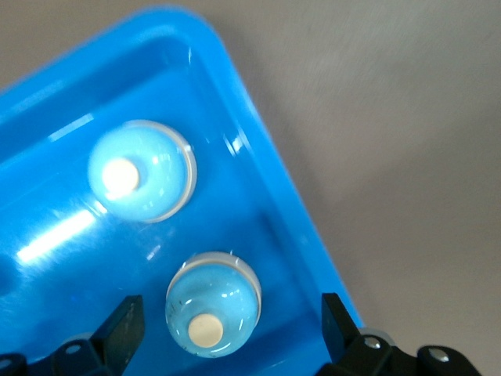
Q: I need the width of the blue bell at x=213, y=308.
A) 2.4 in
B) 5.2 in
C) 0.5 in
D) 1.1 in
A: A)
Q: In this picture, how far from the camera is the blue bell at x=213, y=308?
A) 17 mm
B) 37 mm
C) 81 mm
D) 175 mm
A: D)
